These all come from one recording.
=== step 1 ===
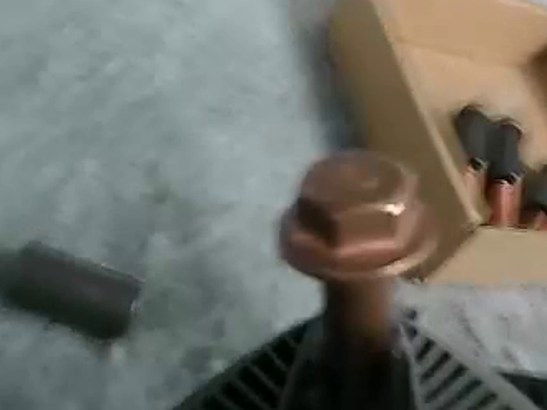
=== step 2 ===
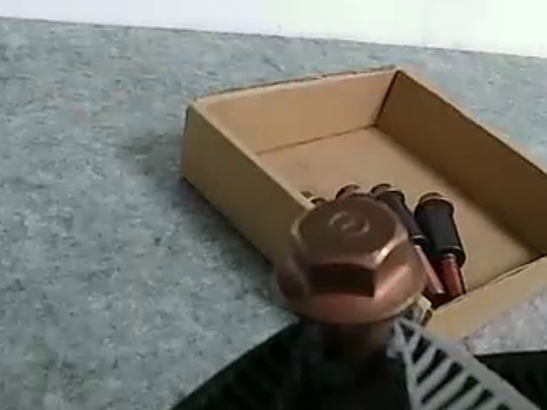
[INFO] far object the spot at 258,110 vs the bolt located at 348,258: The spot at 258,110
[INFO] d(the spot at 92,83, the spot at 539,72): 0.342 metres
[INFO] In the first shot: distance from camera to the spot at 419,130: 0.287 metres
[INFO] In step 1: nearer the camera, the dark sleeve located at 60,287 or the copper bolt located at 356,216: The copper bolt
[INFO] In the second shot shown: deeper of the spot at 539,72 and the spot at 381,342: The spot at 539,72
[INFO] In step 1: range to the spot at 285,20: 0.352 metres
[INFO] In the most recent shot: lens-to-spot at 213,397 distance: 0.113 metres
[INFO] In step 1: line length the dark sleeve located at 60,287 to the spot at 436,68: 0.232 metres
